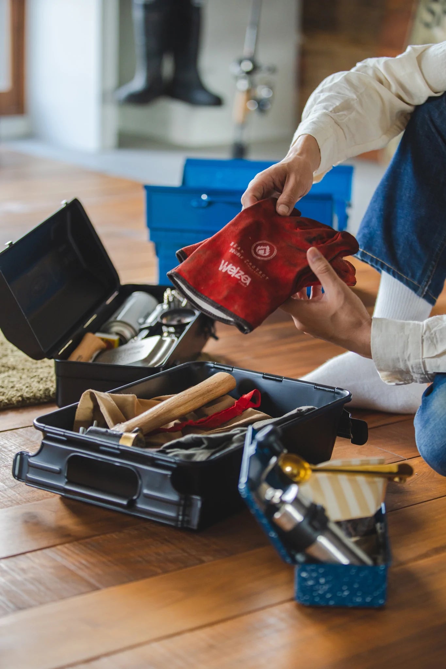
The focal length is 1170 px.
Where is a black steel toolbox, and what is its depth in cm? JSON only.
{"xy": [170, 474], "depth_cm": 119.6}
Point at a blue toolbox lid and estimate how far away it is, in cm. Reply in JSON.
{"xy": [251, 169], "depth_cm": 209.8}
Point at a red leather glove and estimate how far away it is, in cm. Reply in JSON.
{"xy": [258, 264], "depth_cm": 124.9}
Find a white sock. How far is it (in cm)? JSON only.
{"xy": [365, 367], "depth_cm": 150.6}
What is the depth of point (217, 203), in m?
1.858
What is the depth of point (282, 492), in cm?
110.2
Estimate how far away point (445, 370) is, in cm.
125.2
